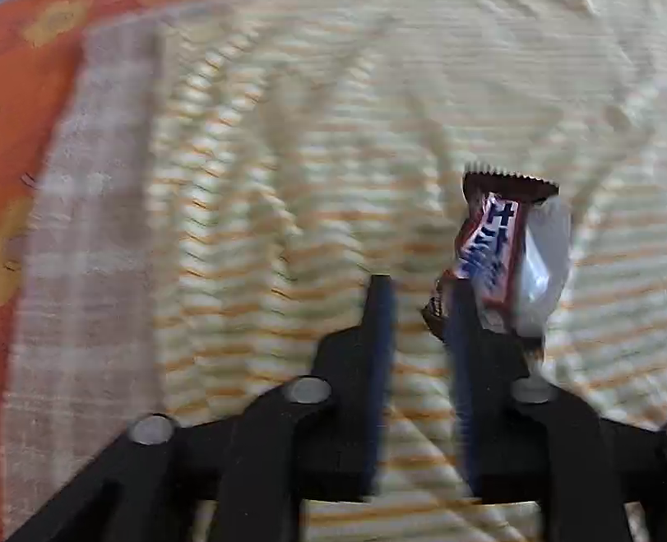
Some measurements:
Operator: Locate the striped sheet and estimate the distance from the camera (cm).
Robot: (663, 104), 24.2 cm
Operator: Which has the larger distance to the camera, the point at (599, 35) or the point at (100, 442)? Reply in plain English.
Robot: Between the point at (599, 35) and the point at (100, 442), the one lying at greater depth is the point at (599, 35).
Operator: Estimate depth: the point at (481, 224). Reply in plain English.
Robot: The picture puts the point at (481, 224) at a depth of 14.5 cm.
